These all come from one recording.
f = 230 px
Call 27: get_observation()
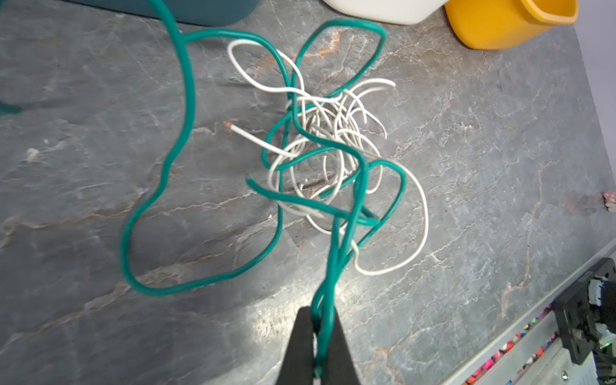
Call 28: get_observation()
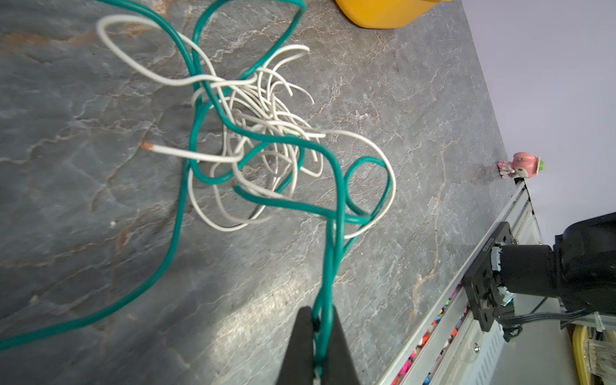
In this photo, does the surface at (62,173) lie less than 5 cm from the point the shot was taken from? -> No
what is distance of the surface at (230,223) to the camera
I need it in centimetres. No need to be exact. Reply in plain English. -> 14 cm.
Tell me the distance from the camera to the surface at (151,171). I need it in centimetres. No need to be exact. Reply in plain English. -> Close to 12 cm.
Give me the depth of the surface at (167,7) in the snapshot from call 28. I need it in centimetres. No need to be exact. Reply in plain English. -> Somewhere near 14 cm.
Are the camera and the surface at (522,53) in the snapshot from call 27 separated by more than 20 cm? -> Yes
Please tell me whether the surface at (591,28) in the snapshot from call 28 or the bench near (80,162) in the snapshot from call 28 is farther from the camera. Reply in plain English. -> Farther: the surface at (591,28) in the snapshot from call 28
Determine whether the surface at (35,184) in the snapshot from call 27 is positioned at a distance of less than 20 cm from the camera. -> Yes
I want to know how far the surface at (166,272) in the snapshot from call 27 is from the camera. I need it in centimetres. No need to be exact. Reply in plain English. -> Maybe 12 cm.
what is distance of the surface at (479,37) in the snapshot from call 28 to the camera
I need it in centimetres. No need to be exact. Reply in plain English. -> Close to 49 cm.
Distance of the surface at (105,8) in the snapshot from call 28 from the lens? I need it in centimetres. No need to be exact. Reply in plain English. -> Somewhere near 12 cm.
